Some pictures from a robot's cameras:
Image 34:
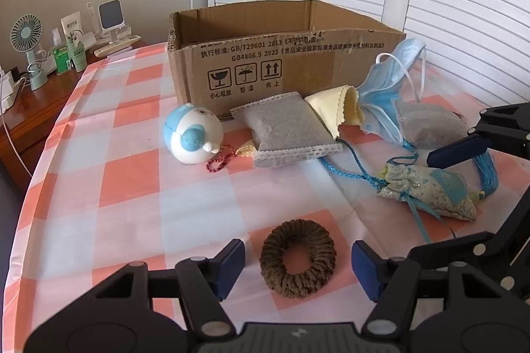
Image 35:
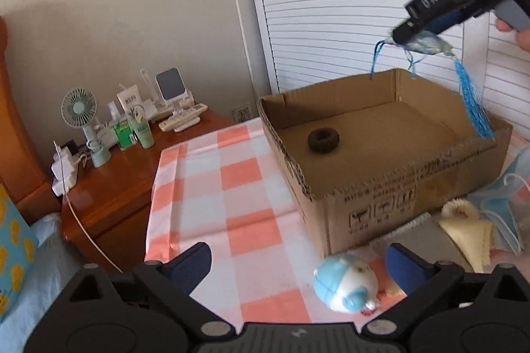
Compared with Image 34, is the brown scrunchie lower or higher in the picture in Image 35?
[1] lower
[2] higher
2
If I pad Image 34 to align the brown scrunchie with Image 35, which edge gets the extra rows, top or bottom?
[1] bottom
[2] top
1
